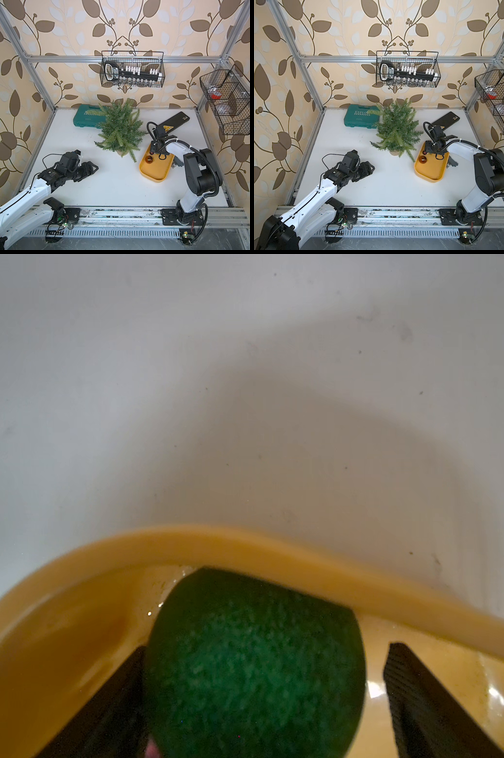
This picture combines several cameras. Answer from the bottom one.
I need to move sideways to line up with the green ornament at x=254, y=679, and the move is 0.3 centimetres to the left.
